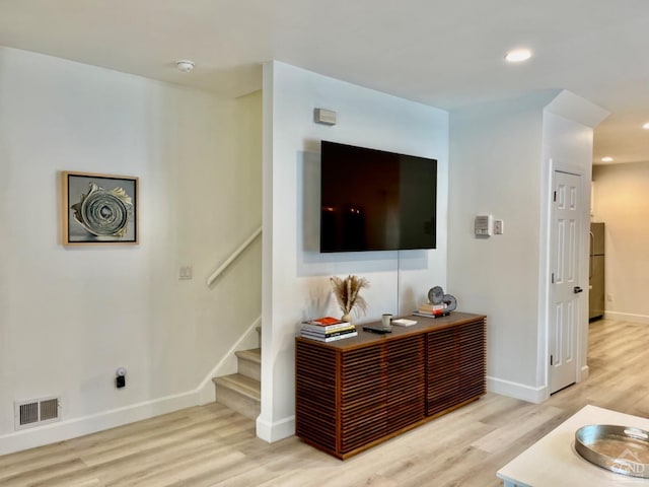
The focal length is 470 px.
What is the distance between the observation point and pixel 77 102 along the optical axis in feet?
10.7

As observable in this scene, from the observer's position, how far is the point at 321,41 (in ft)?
9.30

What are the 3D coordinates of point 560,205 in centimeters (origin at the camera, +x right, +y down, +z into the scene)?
(211, -34, 423)

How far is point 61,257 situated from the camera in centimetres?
321

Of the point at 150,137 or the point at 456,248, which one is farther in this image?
the point at 456,248

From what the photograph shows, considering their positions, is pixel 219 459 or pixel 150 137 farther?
pixel 150 137

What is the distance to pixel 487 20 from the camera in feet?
8.32

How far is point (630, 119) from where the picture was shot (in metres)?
4.81

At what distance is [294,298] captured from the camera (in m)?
3.35

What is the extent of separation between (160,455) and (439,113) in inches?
144

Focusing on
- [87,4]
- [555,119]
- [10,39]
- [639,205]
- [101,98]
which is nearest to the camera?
[87,4]

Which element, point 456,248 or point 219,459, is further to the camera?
point 456,248

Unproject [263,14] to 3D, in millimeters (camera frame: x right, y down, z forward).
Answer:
(-322, -1200, 2484)

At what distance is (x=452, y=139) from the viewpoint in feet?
15.0

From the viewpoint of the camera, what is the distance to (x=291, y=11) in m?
2.45

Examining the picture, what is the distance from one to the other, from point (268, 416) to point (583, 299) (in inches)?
130

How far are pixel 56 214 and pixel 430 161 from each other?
2.97m

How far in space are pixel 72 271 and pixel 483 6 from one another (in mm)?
3010

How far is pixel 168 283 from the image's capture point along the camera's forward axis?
12.3 ft

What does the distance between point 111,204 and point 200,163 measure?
0.81m

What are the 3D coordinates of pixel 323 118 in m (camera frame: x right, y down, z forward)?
(0.00, -0.91, 3.45)

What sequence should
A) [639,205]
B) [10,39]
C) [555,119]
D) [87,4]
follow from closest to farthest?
[87,4] → [10,39] → [555,119] → [639,205]

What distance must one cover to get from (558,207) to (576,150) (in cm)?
67
